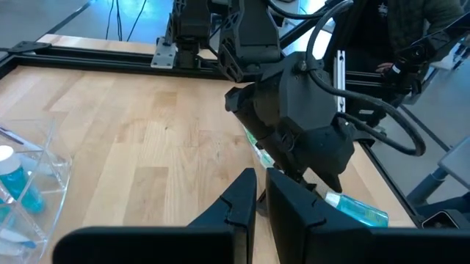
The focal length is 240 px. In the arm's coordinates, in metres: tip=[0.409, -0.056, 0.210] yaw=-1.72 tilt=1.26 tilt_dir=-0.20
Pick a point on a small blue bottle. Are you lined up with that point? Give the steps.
Small blue bottle: pixel (13, 177)
Where the gripper would land if lowered vertically: below the picture
Gap right in the picture: about -0.222 m
Gap up in the picture: about 0.087 m
Picture right, in the arm's axes = (cos(yaw), sin(yaw)) = (cos(-1.72), sin(-1.72)) = (-0.149, -0.989)
Picture up, in the arm's axes = (-sin(yaw), cos(yaw)) = (0.989, -0.149)
Move = gap right * picture right + gap up * picture up = -0.222 * (-0.149, -0.989) + 0.087 * (0.989, -0.149) = (0.119, 0.207) m
Goal = tip + move = (0.409, -0.056) + (0.119, 0.207) = (0.528, 0.151) m
Distance to move = sqrt(0.119^2 + 0.207^2) = 0.239 m
Lined up (within 0.02 m)? 0.239 >= 0.02, so no
